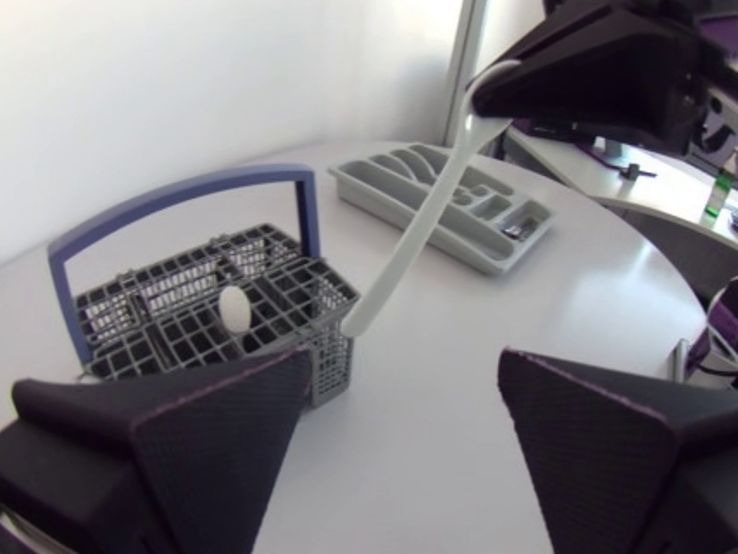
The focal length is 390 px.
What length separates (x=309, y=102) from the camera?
0.886 metres

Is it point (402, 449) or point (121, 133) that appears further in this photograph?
point (121, 133)

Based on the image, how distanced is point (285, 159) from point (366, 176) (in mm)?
228

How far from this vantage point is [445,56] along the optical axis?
4.012 ft

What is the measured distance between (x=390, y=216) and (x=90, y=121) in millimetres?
552

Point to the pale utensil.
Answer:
[416, 230]

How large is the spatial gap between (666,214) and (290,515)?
1259mm

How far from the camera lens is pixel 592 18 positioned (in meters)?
0.117

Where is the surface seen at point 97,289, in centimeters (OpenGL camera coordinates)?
(-23.7, -1.3, -28.1)

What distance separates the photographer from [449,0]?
1072mm

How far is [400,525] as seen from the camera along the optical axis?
27.4 centimetres

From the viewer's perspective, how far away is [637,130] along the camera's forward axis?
12.3 centimetres

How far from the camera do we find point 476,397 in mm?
386

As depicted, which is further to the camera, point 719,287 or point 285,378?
point 719,287

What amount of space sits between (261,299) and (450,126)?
2.945ft

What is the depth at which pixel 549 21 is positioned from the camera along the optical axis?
0.127 m

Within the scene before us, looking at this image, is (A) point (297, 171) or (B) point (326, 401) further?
(B) point (326, 401)

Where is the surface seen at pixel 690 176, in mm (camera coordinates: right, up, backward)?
(1619, 495, -1438)
